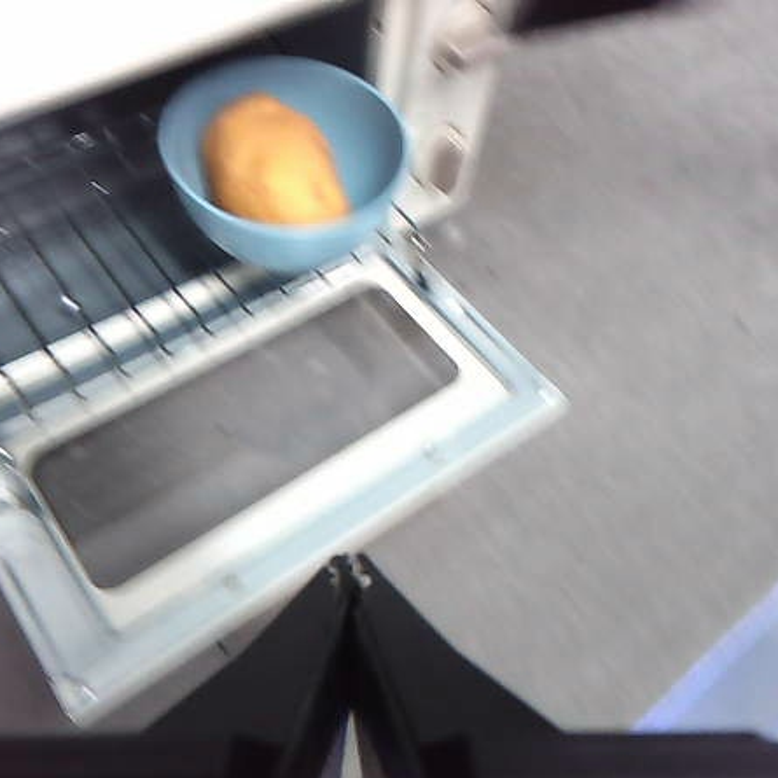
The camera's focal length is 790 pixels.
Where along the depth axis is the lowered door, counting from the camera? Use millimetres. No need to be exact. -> 390 mm
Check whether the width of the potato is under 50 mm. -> nope
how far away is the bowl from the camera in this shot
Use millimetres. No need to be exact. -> 384 mm
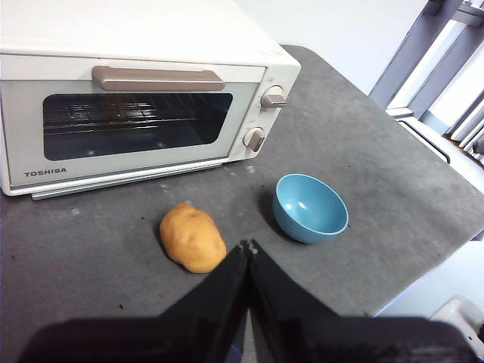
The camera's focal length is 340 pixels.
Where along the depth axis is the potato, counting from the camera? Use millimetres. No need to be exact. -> 396 mm
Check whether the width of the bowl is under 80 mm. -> nope
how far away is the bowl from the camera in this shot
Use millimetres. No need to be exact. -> 560 mm
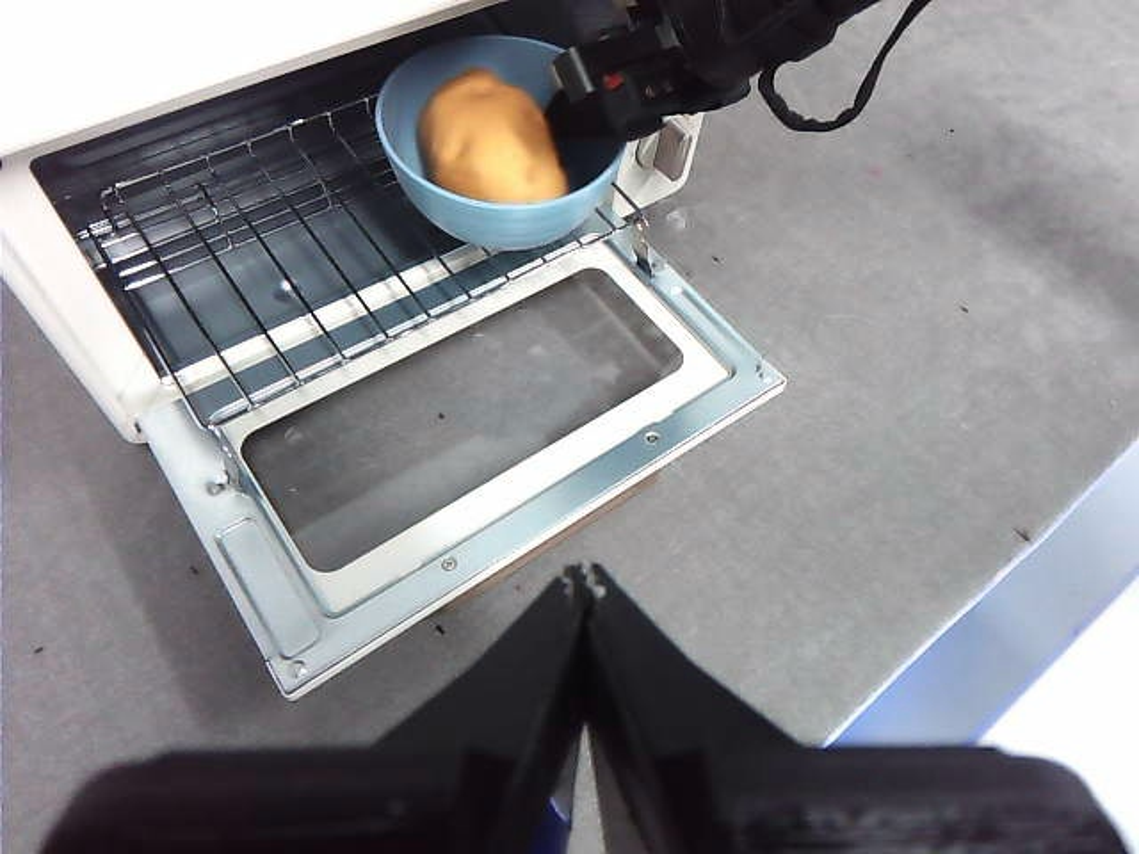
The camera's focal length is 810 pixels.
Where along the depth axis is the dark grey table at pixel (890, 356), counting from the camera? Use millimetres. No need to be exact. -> 506 mm
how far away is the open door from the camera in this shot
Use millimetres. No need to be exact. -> 452 mm
